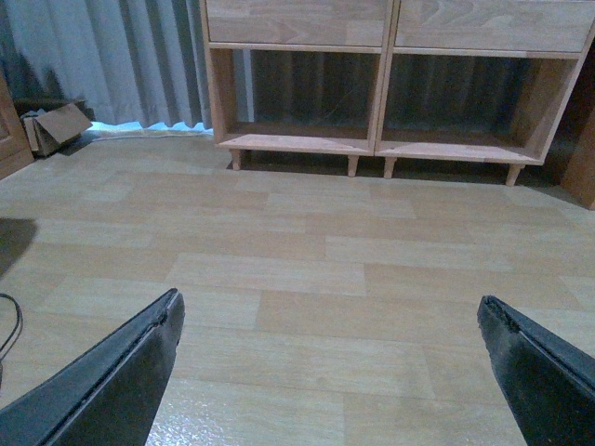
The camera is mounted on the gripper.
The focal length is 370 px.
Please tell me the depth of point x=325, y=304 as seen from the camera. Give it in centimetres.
83.5 cm from the camera.

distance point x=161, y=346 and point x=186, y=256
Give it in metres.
Roughly 0.920 m.

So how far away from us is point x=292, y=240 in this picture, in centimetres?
104.2 cm or so.

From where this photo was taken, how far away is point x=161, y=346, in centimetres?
Point x=161, y=346 sits about 8.7 cm away.

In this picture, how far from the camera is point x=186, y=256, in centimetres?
Estimated at 96.9 cm.

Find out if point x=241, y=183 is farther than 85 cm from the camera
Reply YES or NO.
YES.

